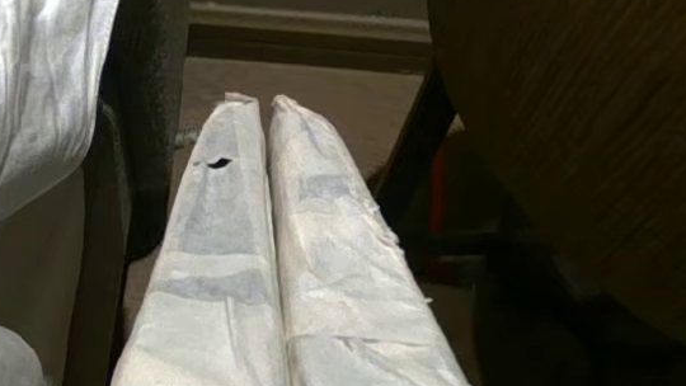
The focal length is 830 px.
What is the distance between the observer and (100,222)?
500mm

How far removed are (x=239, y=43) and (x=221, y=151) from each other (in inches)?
31.71

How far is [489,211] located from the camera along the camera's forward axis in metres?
0.77

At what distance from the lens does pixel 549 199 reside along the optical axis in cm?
35.6

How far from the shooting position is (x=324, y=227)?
103 millimetres

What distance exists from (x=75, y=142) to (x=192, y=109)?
2.110 ft

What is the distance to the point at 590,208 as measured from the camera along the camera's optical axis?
0.34m

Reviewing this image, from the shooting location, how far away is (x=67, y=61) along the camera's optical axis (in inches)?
9.53

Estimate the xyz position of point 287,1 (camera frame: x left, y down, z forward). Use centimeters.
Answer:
(6.1, -20.6, 88.9)

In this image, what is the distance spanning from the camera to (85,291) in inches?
18.22

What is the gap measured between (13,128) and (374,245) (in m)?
0.15

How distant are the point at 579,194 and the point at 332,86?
59.3 centimetres

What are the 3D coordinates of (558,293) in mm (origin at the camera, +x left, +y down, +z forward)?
(-180, 86, 762)

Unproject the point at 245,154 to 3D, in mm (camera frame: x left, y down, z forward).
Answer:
(14, -5, 113)

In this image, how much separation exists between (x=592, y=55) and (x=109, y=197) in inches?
12.95

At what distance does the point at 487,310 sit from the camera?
0.75m

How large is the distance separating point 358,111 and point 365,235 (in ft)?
2.65

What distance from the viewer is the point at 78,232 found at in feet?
1.41
